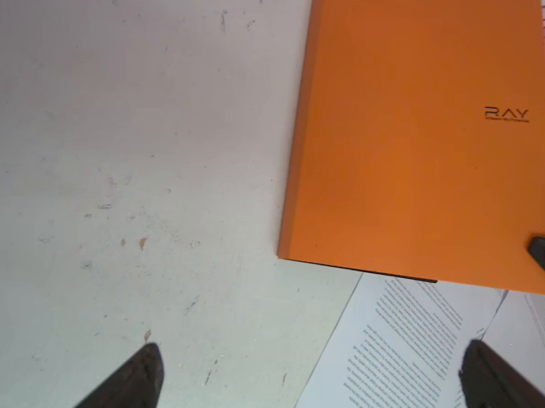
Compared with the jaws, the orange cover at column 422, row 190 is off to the right.
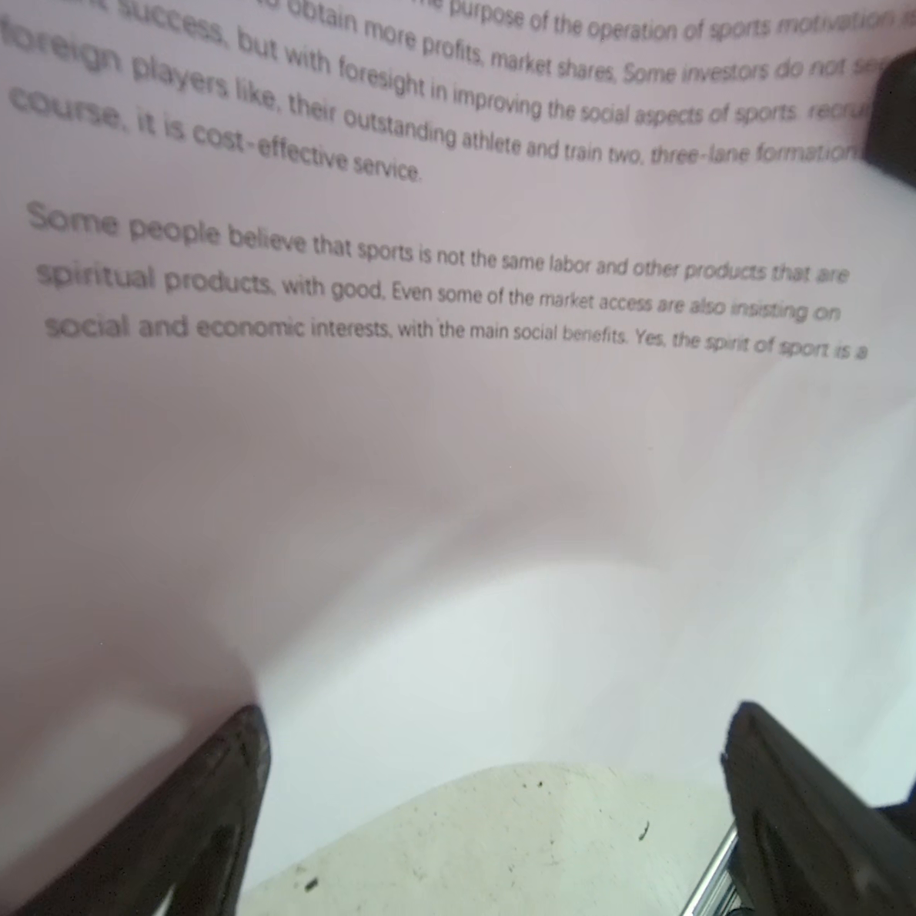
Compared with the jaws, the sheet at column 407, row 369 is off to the left.
